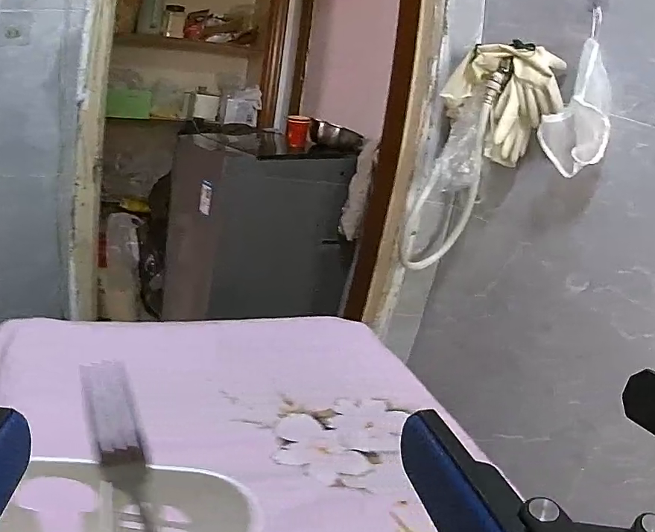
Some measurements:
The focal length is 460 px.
What's the distance to the spot at x=314, y=61 from the camera position (centimetres)? No need to be exact. Leave out the unit.
182
How far away does the spot at x=169, y=19 sit from the point where this was shot (centimetres)? No need to be exact. Leave out the unit.
176
How far would I have to move to get from the spot at x=222, y=50 to the spot at x=498, y=451 in a straight line (centimetres)? No need to be exact. Leave out the unit.
197
Can you measure the spot at x=314, y=61 to the spot at x=169, y=19 (centimetres)? No need to be exact. Leave out the unit.
68
